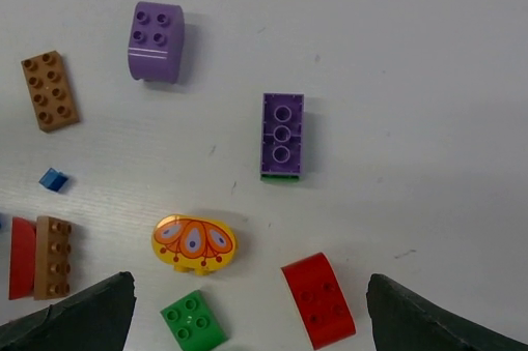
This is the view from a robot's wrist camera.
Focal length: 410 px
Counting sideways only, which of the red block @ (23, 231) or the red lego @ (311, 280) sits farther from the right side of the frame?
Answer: the red block
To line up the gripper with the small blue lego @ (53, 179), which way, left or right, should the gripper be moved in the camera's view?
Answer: left
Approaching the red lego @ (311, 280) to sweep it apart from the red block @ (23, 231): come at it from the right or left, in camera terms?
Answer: left
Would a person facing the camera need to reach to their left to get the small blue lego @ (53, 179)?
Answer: no
